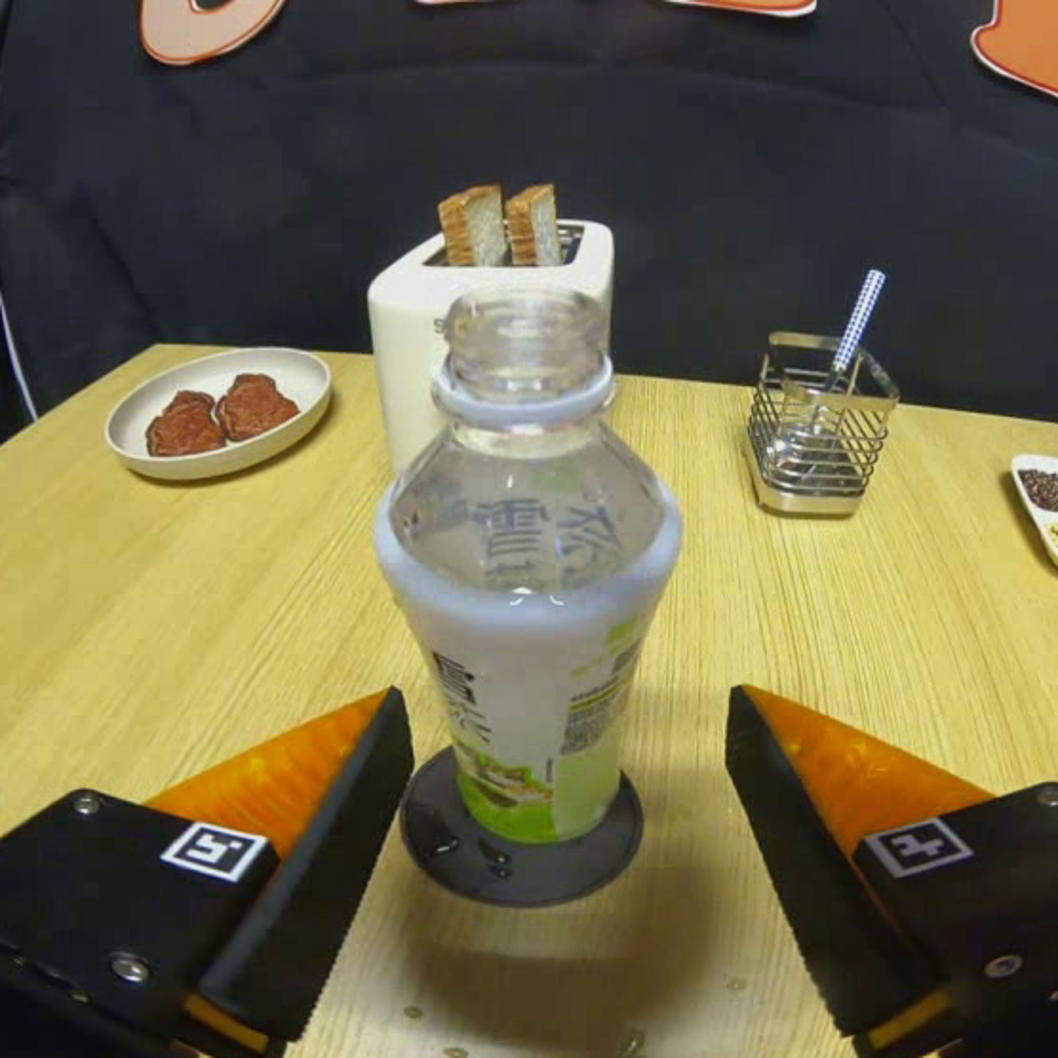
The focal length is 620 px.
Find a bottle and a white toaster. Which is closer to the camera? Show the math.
Bottle: pixel (526, 533), depth ≈ 10.0 cm
White toaster: pixel (415, 286), depth ≈ 27.3 cm
Compare the depths: 10.0 < 27.3
Closer: bottle
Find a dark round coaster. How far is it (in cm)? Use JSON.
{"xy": [518, 876], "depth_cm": 16.0}
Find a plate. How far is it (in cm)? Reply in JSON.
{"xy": [297, 372], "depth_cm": 49.6}
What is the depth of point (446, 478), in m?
0.105
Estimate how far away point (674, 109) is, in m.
0.432
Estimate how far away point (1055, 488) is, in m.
0.375
